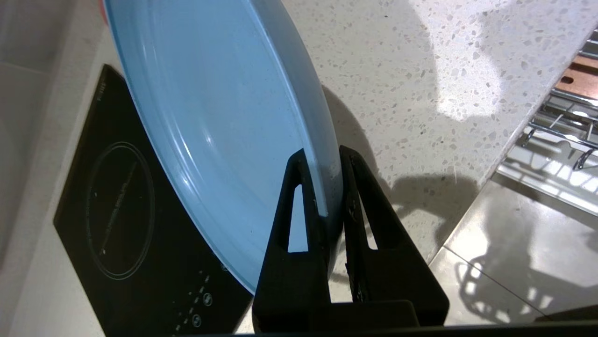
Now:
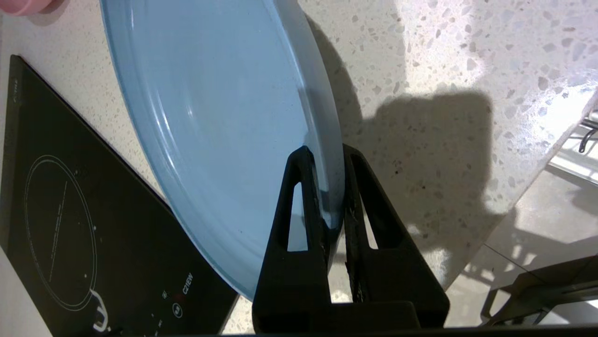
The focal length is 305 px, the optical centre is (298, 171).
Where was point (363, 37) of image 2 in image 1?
[400, 40]
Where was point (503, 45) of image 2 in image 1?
[497, 42]
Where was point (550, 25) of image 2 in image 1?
[527, 29]
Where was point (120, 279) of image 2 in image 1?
[173, 243]
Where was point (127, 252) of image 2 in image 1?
[184, 218]
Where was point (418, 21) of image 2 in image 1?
[440, 29]
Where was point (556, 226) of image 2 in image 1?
[571, 267]
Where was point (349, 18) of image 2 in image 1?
[390, 28]
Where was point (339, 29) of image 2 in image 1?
[383, 36]
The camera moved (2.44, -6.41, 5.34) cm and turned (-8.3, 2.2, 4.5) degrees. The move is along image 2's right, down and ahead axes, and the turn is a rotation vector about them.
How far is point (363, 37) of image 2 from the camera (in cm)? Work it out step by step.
Same point in image 1: (400, 40)
Lens distortion: small
With the camera's turn undone = (400, 40) rotated by (8.3, -2.2, -4.5) degrees = (382, -22)
Disparity in y = -22 - 37 = -59 px
Pixels from centre = -22 - 171 = -193 px
Depth = (focal length * move down - pixels from centre * move ahead) / disparity = (305 * (-6.41) - (-193) * 5.34) / (-59) = (-1955.05 - (-1030.62)) / (-59) = -924.43 / (-59) = 15.7 cm
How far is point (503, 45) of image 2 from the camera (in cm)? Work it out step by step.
Same point in image 1: (497, 42)
Lens distortion: small
With the camera's turn undone = (497, 42) rotated by (8.3, -2.2, -4.5) degrees = (483, -26)
Disparity in y = -26 - 45 = -71 px
Pixels from centre = -26 - 171 = -197 px
Depth = (focal length * move down - pixels from centre * move ahead) / disparity = (305 * (-6.41) - (-197) * 5.34) / (-71) = (-1955.05 - (-1051.98)) / (-71) = -903.07 / (-71) = 12.7 cm
